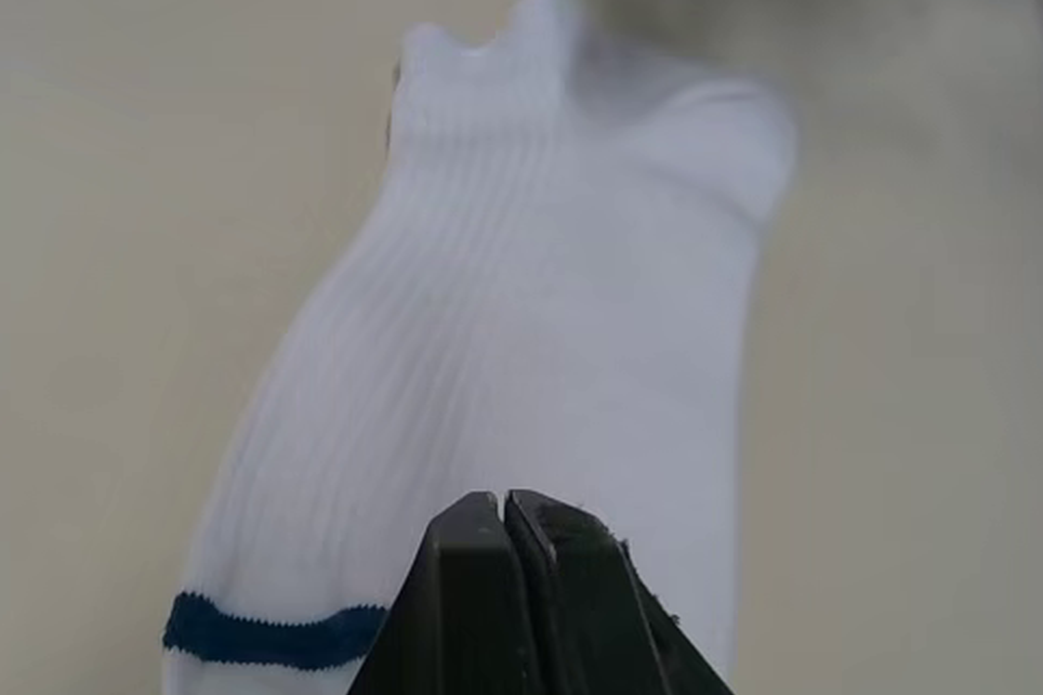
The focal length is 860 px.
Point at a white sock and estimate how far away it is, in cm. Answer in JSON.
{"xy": [524, 323], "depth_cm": 15.7}
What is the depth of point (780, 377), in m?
0.16
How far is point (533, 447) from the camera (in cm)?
13.7
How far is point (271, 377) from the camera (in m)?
0.15
